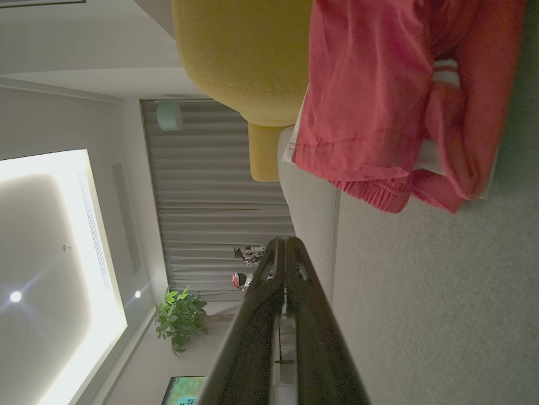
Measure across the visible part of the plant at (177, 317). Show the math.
Real span: about 69.3 cm
Edges: (158, 333), (200, 300)
Apparent span = sqrt((200 - 158)^2 + (333 - 300)^2) = 53 px
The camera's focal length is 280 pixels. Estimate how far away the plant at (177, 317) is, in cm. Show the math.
Distance from the camera = focal length * real span / apparent span = 280 * 69.3 / 53 = 366.1 cm
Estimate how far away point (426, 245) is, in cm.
19.8
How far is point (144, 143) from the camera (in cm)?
362.6
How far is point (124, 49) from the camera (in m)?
1.64
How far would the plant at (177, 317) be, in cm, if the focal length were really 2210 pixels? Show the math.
Distance from the camera = focal length * real span / apparent span = 2210 * 69.3 / 53 = 2889.7 cm
